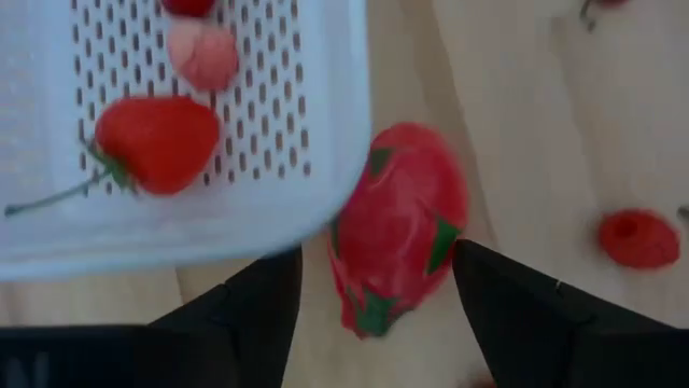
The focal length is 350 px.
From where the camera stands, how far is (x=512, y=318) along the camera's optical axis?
0.076 metres

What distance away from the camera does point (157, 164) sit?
13.3 centimetres

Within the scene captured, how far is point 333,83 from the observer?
0.159 meters

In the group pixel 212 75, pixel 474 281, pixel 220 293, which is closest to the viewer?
pixel 220 293

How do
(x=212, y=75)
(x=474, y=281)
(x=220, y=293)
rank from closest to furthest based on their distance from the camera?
(x=220, y=293), (x=474, y=281), (x=212, y=75)

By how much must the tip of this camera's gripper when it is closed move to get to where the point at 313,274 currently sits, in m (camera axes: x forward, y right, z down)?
(0.050, -0.025, 0.016)

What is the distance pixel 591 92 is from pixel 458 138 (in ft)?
0.222

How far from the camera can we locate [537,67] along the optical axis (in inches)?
6.47

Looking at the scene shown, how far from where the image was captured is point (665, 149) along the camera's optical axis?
0.530 feet

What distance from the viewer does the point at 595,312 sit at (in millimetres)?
62

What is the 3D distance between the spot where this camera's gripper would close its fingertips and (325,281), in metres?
0.057

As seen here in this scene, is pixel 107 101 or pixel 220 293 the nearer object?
pixel 220 293

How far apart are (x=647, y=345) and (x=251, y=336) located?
62mm

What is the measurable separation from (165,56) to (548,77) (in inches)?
7.11

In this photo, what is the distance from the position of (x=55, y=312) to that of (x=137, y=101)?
10.9 centimetres

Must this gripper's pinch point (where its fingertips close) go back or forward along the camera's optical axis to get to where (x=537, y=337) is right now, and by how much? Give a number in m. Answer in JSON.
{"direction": "back", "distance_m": 0.042}

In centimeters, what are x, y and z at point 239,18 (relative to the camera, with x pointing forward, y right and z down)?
(16.1, -5.0, -8.3)

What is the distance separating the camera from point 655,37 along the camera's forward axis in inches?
6.47

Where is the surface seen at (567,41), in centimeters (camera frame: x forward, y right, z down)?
(16.5, 10.6, -7.4)

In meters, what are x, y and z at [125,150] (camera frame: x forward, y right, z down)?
(0.130, -0.083, -0.018)

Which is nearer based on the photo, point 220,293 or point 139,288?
point 220,293

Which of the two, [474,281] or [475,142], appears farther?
[475,142]

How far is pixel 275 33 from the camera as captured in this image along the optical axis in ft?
0.527

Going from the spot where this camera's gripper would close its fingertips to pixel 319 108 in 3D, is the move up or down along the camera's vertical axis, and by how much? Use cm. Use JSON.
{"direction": "up", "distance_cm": 5.9}

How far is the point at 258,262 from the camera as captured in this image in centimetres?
8.7

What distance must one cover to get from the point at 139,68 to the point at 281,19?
0.234 feet

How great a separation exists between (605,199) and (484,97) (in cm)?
7.3
